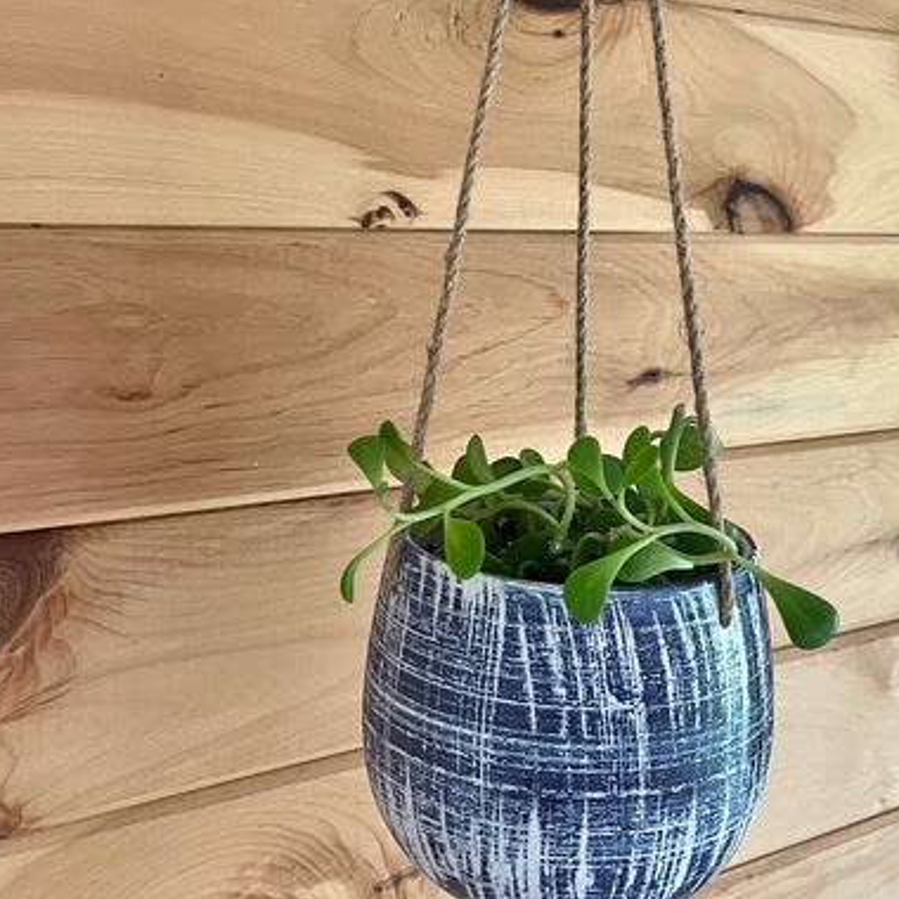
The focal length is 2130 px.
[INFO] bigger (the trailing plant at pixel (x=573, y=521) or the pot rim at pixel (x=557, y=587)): trailing plant
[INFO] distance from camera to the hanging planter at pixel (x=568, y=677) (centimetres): 81.9
